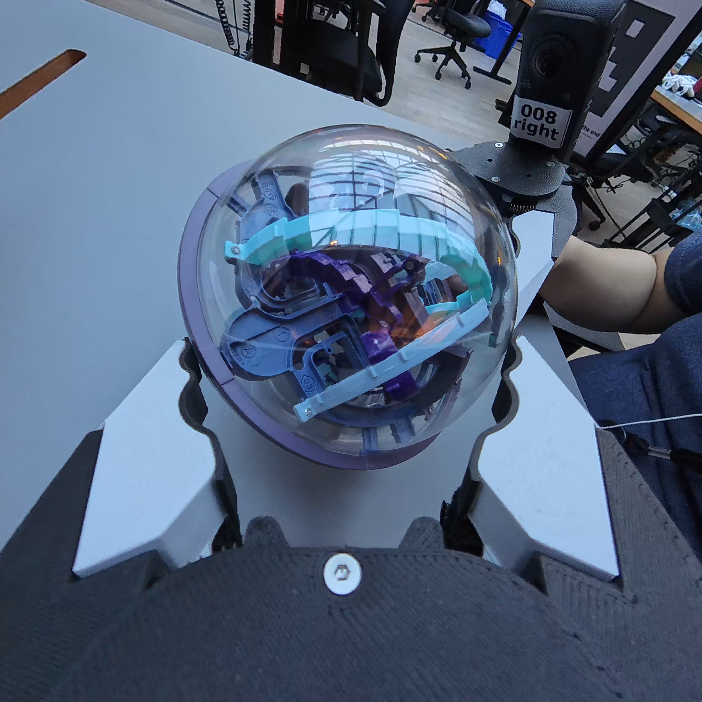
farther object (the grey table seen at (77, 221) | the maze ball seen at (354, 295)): the grey table
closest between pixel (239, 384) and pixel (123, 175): pixel (239, 384)
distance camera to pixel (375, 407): 12 cm
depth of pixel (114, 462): 7 cm
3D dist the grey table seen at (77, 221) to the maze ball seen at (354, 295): 28 cm
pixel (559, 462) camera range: 7 cm
